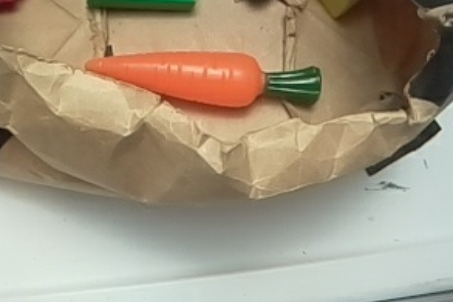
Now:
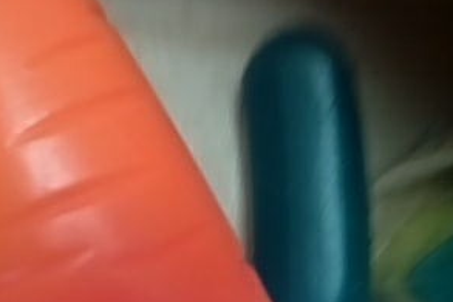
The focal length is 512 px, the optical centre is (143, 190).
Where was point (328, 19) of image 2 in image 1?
out of view
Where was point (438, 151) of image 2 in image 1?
out of view
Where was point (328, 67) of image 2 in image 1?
out of view
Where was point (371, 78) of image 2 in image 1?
out of view
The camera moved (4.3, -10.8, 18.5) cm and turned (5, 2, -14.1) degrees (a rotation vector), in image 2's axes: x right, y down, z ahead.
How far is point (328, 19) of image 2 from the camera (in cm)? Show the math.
Same point in image 1: out of view, so can't triangulate
Estimated depth ≈ 12.9 cm
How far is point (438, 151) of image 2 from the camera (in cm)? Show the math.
Same point in image 1: out of view, so can't triangulate
Estimated depth ≈ 12.1 cm
